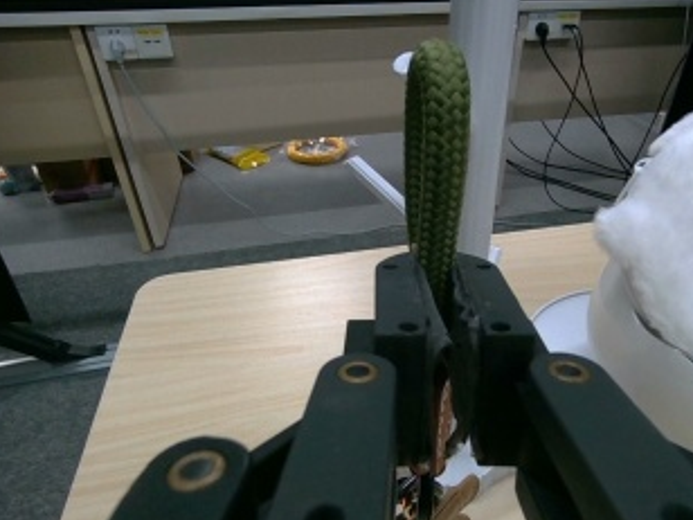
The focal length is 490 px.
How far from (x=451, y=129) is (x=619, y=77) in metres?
1.944

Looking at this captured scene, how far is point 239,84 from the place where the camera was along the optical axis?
1.405 metres

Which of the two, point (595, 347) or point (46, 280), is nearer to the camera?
point (595, 347)

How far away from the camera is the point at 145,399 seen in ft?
1.018

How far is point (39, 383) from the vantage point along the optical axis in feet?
3.801

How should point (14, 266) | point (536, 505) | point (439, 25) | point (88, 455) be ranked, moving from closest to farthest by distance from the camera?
1. point (536, 505)
2. point (88, 455)
3. point (439, 25)
4. point (14, 266)

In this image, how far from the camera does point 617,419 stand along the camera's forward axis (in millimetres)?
58

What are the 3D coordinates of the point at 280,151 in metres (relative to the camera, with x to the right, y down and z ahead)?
(-0.303, -0.505, 2.323)

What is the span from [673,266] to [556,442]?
180 millimetres

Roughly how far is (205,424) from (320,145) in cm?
212.2

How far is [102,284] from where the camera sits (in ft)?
4.834

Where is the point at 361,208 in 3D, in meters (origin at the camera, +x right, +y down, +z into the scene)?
(0.060, -0.195, 1.845)

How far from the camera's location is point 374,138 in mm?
2470

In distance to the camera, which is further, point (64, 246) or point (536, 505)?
point (64, 246)

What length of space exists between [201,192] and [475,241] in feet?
6.287

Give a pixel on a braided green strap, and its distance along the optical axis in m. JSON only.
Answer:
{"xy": [435, 147], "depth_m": 0.088}

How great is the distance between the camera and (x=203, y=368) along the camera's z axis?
33.1 cm

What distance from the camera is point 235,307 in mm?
382
